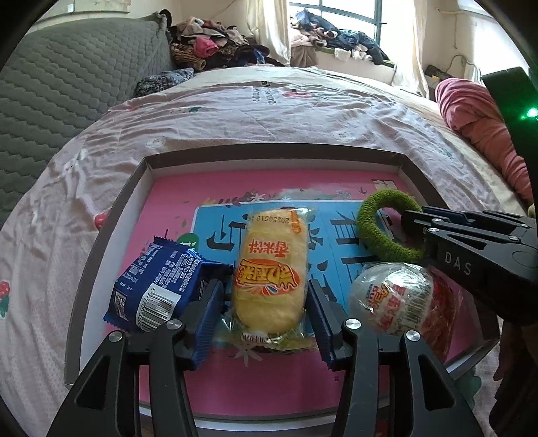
To grasp the yellow snack bag near (269, 281), the gripper must open about 3.8 cm.
The straight-line distance between the yellow snack bag near (269, 281) and the bedsheet near (98, 161) is 35.2 cm.
The camera depth at the bedsheet near (98, 161) is 25.1 cm.
